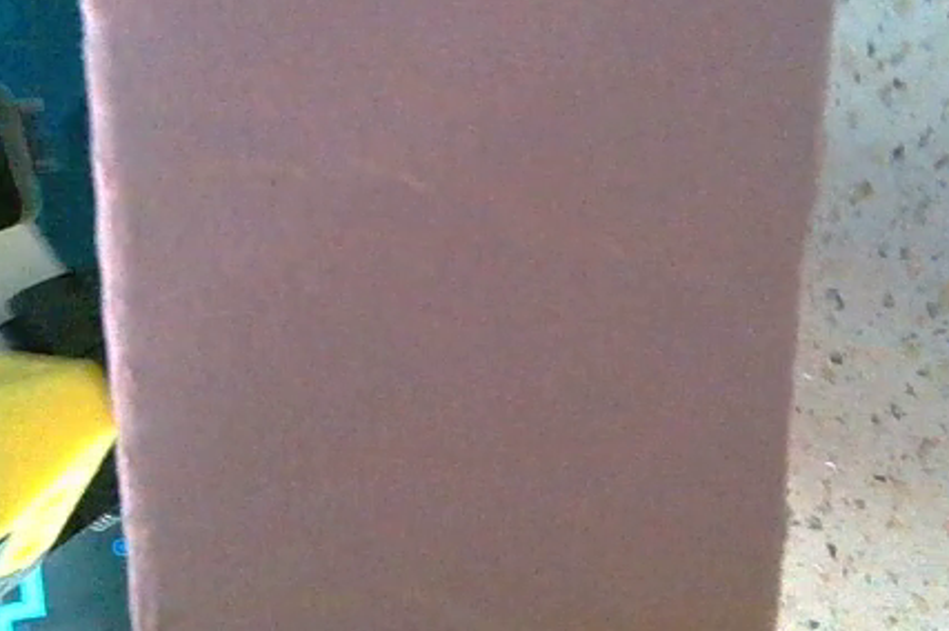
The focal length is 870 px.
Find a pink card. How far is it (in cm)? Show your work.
Pixel: (454, 129)
Opposite edges: (110, 322), (790, 368)
Size in pixels = sqrt((790 - 110)^2 + (368 - 322)^2) = 682 px
Physical size ≈ 4.0 cm
Depth = focal length * physical size / size in pixels = 870 * 4.0 / 682 = 5.1 cm
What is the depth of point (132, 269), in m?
0.048
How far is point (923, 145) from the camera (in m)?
0.136
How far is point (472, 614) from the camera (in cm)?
5.4
